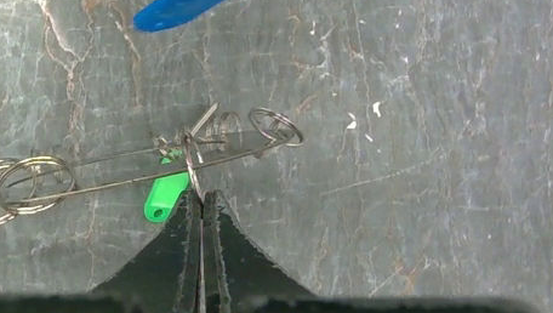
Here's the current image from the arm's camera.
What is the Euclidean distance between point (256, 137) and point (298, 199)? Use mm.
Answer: Around 54 millimetres.
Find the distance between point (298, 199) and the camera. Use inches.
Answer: Around 14.4 inches.
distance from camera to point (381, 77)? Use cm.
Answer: Around 39.8 centimetres.
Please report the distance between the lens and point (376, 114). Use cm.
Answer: Around 39.7 centimetres.
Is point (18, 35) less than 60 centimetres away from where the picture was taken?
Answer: Yes.
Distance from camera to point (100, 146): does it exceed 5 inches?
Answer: Yes.
